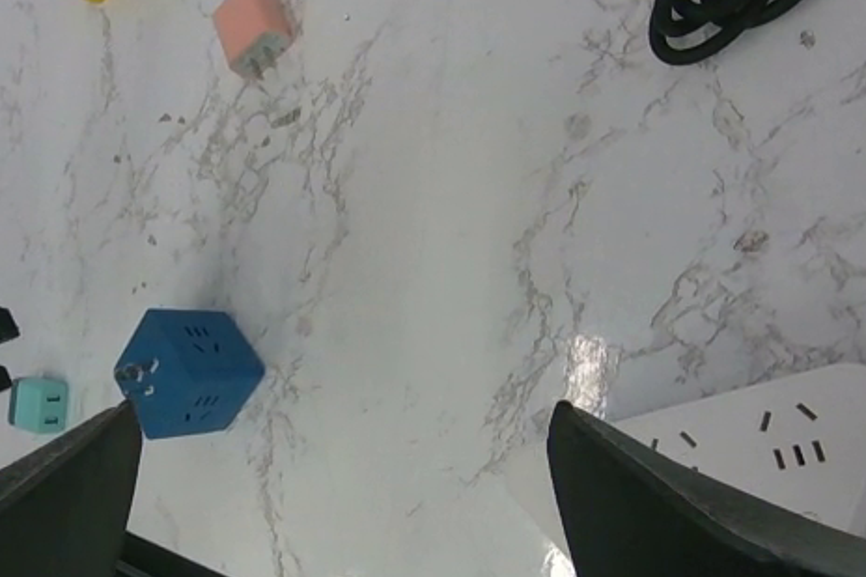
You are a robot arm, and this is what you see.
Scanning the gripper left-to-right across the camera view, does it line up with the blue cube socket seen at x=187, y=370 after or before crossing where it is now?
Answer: before
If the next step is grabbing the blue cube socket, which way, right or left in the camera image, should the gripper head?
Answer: left
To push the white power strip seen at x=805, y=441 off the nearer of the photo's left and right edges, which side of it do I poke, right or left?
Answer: left
